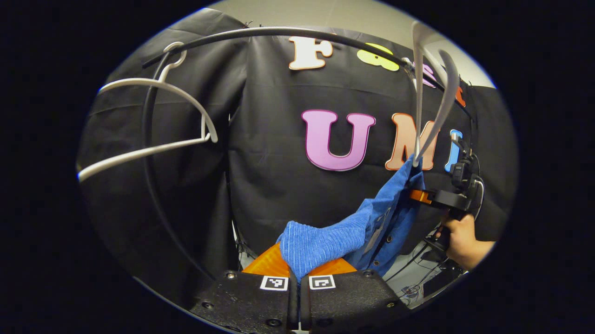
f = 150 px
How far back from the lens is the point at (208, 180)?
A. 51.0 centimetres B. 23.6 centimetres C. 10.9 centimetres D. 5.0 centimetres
A.
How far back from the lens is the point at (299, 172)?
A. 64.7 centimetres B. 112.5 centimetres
A.
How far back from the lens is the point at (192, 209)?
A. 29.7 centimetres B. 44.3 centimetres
B.
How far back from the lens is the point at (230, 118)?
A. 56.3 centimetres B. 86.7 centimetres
A.
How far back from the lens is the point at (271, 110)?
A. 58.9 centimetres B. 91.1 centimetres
A.
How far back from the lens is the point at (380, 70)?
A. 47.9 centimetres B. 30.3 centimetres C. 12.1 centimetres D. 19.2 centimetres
A.
